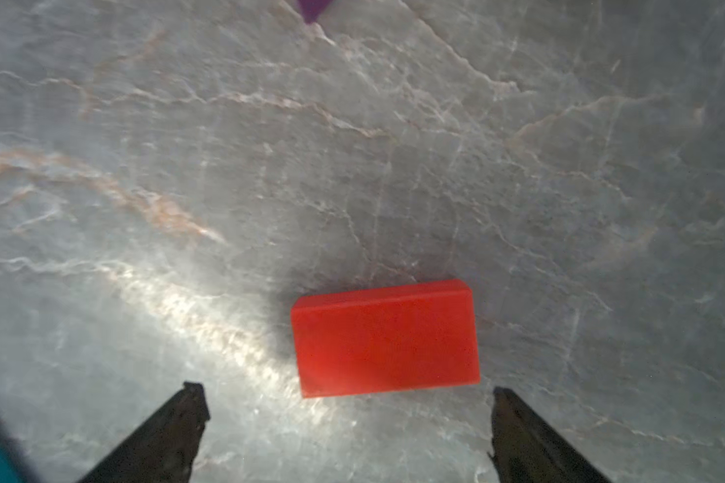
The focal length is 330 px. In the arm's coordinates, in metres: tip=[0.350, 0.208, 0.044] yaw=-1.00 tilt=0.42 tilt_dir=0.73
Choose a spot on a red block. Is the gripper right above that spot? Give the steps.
Red block: pixel (392, 338)
Where the gripper would land: (343, 389)
Error right in the image ~ 0.016 m
Error up in the image ~ 0.016 m
Image right, in the arm's axes = (cos(yaw), sin(yaw)) = (cos(-1.00), sin(-1.00)) = (0.540, -0.841)
Image up, in the arm's axes = (-sin(yaw), cos(yaw)) = (0.841, 0.540)
Move = error right * image right + error up * image up = 0.016 * (0.540, -0.841) + 0.016 * (0.841, 0.540) = (0.022, -0.005) m
New position = tip + move = (0.350, 0.208) + (0.022, -0.005) = (0.372, 0.203) m
Length of the move = sqrt(0.022**2 + (-0.005)**2) = 0.023 m
Lined up (within 0.02 m)? 0.023 >= 0.02, so no
